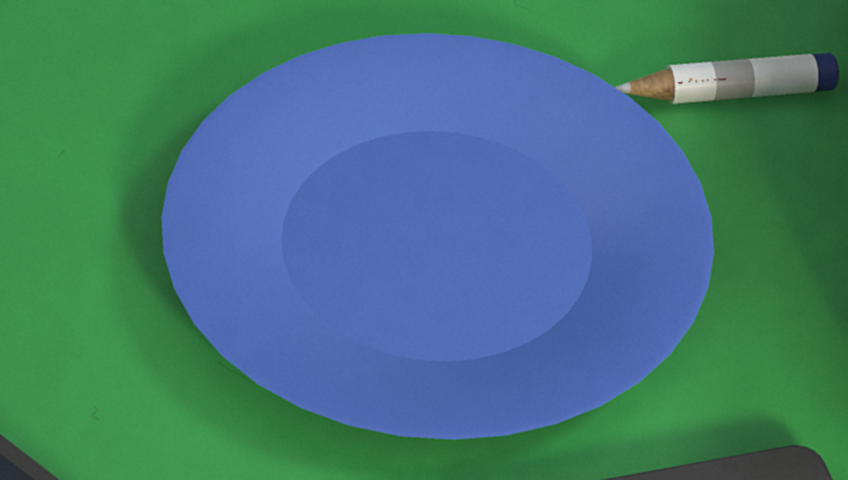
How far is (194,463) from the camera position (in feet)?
2.306

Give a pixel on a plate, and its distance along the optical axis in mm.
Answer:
(437,236), 778 mm

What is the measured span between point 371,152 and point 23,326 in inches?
6.35

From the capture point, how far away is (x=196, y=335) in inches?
29.25

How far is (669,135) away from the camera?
31.64 inches

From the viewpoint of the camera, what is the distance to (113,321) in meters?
0.746

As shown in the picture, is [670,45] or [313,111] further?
[670,45]

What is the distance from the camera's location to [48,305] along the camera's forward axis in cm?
75.0

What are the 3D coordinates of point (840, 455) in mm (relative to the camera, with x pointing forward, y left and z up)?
(719, -153, -79)

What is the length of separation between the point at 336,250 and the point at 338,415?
9.2 centimetres

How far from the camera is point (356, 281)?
29.91 inches

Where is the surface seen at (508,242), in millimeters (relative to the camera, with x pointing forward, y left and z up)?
(777, -34, -1)

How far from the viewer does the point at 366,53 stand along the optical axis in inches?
32.71

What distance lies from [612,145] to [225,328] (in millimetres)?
185

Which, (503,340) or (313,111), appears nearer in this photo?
(503,340)

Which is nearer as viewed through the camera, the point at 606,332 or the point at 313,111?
the point at 606,332

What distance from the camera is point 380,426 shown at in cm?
69.6

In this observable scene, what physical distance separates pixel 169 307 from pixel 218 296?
0.98 inches
